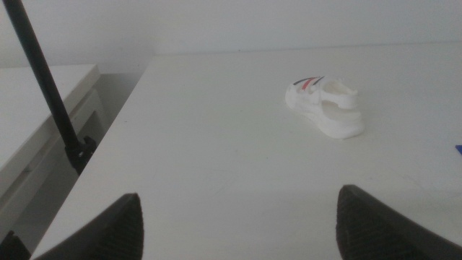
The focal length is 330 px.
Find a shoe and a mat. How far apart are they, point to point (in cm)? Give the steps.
Shoe: pixel (325, 107), depth ≈ 41.0 cm
Mat: pixel (458, 149), depth ≈ 35.3 cm
Gap in the image plane ≈ 13.6 cm
Depth gap = 41.0 - 35.3 = 5.7 cm
Total distance = √(gap in the image plane² + depth gap²) = √(13.6² + 5.7²) = 14.7 cm
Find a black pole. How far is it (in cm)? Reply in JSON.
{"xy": [47, 87], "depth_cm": 43.6}
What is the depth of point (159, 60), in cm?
64.2
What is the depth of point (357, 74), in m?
0.519
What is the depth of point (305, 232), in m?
0.282
